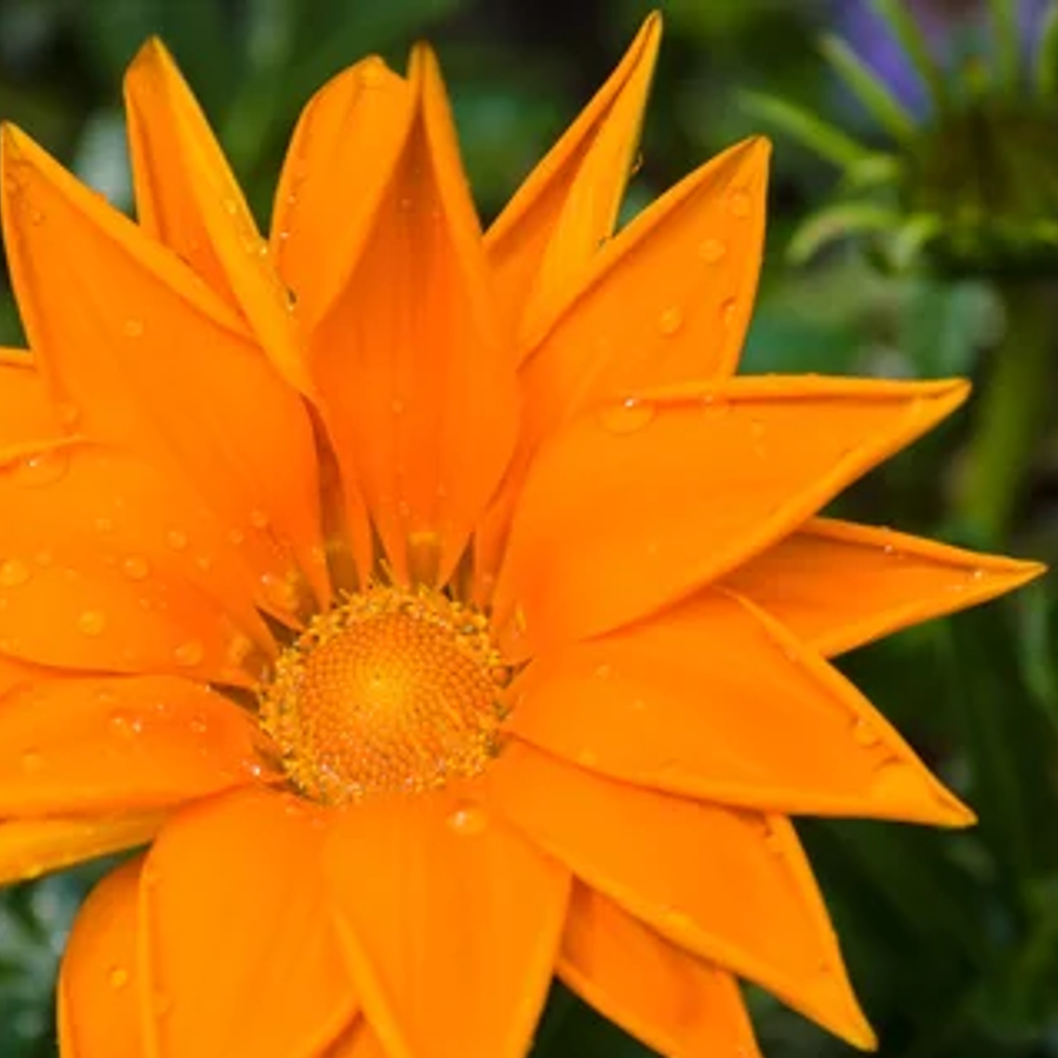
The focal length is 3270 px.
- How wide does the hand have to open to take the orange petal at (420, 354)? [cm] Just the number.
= 1.3
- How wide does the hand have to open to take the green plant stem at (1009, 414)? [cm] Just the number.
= 0.5
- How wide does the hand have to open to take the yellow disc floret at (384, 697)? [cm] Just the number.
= 1.6
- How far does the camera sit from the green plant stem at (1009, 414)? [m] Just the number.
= 0.262
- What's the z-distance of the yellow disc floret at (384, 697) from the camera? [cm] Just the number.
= 21.9
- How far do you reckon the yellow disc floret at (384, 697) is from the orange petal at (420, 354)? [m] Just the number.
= 0.024
